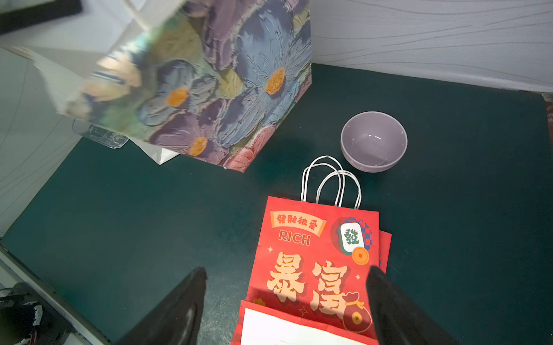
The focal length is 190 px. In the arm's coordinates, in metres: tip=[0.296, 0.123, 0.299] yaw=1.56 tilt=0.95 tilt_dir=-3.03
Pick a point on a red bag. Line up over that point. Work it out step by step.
Red bag: pixel (314, 262)
Spot straight below the gripper: (311, 277)
Error right in the picture ≈ 0.008 m
Error up in the picture ≈ 0.022 m
Picture right, in the arm's axes = (cos(yaw), sin(yaw)) = (cos(1.56), sin(1.56)) = (0.011, 1.000)
Picture up, in the arm's axes = (-sin(yaw), cos(yaw)) = (-1.000, 0.011)
Move = error right × picture right + error up × picture up = 0.008 × (0.011, 1.000) + 0.022 × (-1.000, 0.011) = (-0.022, 0.008) m
New position = tip + move = (0.296, 0.123) + (-0.022, 0.008) = (0.274, 0.131) m
Distance to move = √((-0.022)² + 0.008²) = 0.023 m
Lined up before moving (within 0.02 m)? 0.023 ≥ 0.02, so no
